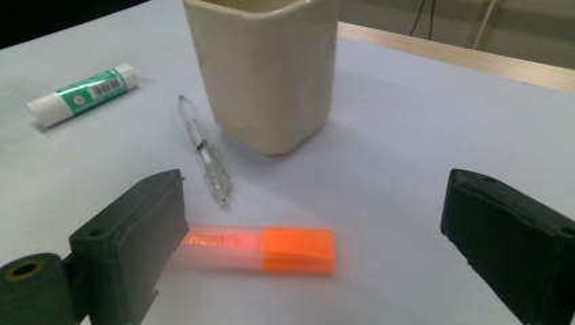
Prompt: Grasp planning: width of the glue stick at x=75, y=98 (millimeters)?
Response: Around 26mm.

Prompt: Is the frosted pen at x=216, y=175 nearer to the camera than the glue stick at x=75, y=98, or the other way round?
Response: The frosted pen.

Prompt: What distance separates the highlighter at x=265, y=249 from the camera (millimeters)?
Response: Around 161mm.

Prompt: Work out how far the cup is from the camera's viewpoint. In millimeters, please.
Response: Around 160mm.

